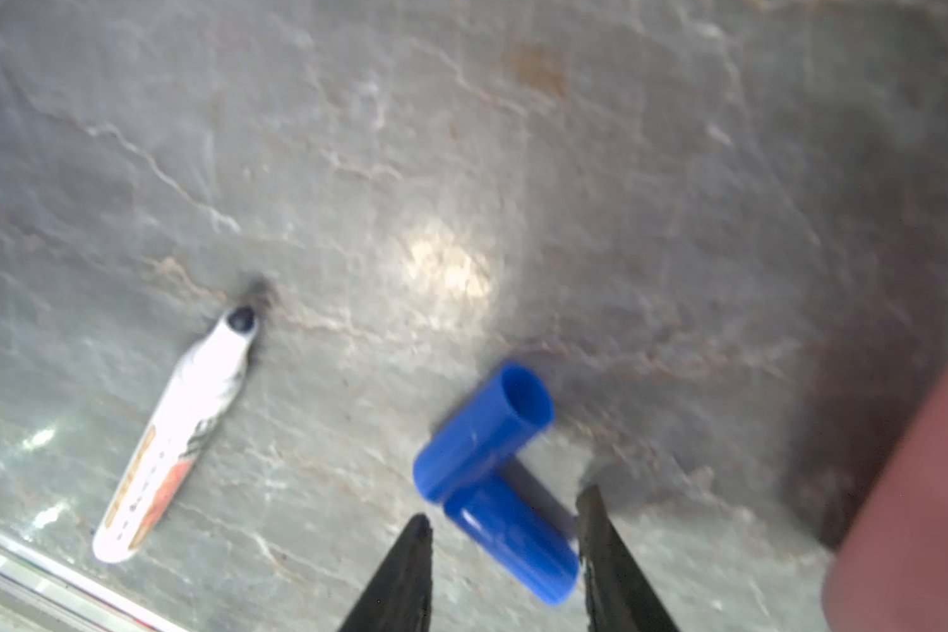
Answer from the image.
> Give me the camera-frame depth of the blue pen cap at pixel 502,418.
8.2 centimeters.
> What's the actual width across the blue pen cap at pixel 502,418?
1.4 centimeters.
